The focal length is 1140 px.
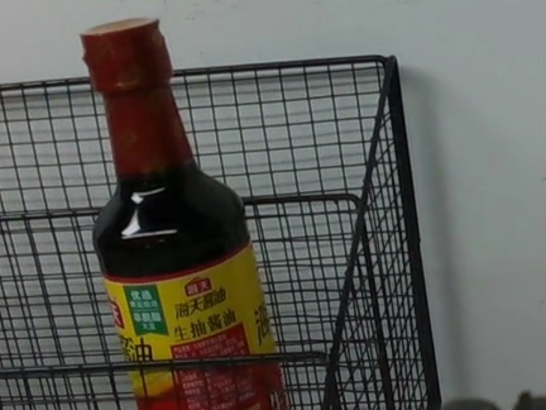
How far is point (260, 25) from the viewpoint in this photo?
600 millimetres

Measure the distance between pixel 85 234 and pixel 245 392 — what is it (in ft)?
0.685

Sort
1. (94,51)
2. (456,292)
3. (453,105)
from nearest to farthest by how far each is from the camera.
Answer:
(94,51) → (453,105) → (456,292)

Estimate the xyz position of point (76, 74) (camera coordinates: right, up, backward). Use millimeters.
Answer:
(-103, 70, -642)

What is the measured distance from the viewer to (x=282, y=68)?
1.985ft

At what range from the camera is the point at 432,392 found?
64.1 cm

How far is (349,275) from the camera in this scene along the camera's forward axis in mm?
500

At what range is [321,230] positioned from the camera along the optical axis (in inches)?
24.96

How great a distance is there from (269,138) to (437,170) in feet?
0.303

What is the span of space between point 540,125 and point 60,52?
0.259 metres

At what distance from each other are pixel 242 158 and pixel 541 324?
0.187 metres

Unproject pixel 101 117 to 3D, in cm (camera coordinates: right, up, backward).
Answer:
(-9.1, 4.8, -64.7)

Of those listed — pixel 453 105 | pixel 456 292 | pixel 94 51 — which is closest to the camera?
pixel 94 51

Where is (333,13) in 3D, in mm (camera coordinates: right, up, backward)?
(30, 98, -586)

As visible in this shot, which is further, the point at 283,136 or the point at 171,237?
the point at 283,136

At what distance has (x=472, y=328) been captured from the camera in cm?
63.1

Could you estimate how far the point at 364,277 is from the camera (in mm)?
556

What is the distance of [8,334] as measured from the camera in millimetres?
718

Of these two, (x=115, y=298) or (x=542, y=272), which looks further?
(x=542, y=272)

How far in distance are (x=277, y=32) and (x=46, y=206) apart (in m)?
0.175

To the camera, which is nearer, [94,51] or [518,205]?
[94,51]

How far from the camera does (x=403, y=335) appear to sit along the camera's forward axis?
61.4 cm

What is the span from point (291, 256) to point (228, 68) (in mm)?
110
